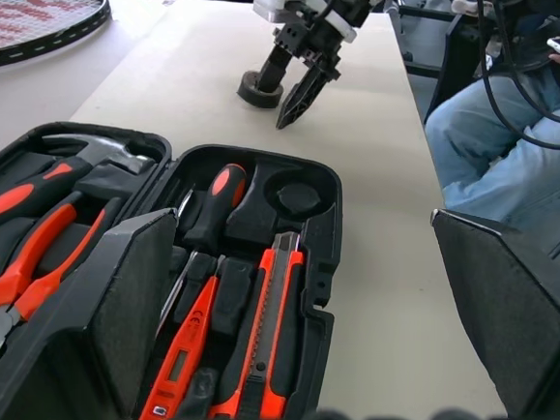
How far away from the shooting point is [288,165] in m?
0.33

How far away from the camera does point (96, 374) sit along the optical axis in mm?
63

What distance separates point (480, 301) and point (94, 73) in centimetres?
53.4

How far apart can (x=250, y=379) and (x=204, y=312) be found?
0.161 feet

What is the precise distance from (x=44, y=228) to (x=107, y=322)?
24.0cm

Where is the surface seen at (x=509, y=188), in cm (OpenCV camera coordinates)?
(48.4, -4.6, 80.8)

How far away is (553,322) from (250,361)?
0.17 meters

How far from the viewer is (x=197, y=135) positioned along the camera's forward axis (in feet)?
1.29

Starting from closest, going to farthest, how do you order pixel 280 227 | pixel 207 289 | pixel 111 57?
pixel 207 289, pixel 280 227, pixel 111 57

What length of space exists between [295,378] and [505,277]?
15.8 centimetres

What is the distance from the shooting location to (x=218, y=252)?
271mm

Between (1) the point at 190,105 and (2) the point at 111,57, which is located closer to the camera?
(1) the point at 190,105

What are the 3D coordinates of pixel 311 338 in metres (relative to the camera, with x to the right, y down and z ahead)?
(0.018, 0.072, 0.218)

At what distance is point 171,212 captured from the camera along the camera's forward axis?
0.329 ft

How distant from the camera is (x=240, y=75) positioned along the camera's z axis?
0.49 m

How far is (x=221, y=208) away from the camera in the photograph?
28.5 cm

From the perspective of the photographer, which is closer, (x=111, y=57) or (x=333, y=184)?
(x=333, y=184)

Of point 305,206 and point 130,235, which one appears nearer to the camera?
point 130,235

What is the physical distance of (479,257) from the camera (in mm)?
81

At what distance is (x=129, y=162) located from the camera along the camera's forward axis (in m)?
0.32

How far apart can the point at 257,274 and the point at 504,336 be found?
189mm

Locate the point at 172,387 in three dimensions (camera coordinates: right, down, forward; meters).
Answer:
(-0.056, 0.092, 0.198)

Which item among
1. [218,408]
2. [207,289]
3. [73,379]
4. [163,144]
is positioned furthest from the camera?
[163,144]
